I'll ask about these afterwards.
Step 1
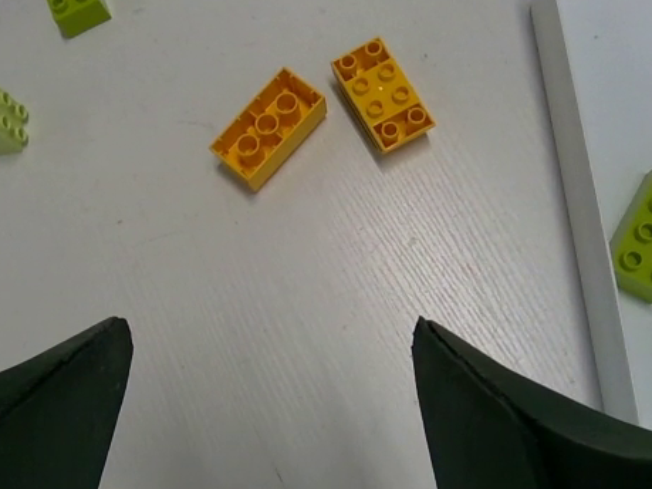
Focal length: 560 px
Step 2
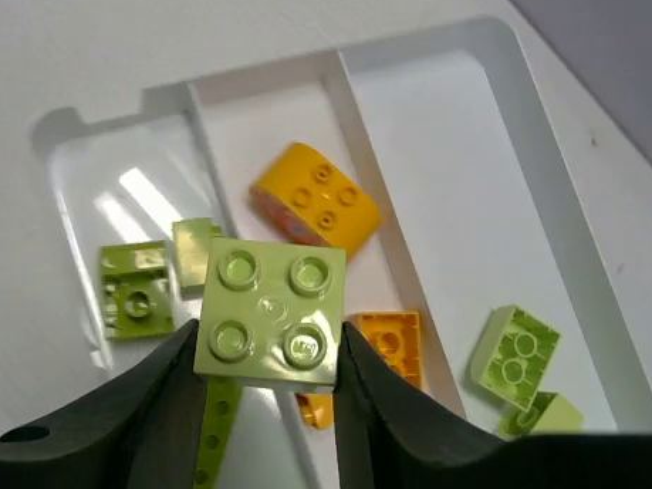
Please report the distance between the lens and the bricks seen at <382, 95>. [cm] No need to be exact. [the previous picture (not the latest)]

~31 cm

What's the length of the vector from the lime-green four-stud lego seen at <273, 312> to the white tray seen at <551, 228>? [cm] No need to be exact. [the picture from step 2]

~26 cm

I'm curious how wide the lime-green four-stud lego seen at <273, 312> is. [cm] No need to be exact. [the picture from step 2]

~3 cm

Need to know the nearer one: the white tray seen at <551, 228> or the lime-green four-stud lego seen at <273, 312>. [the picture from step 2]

The lime-green four-stud lego

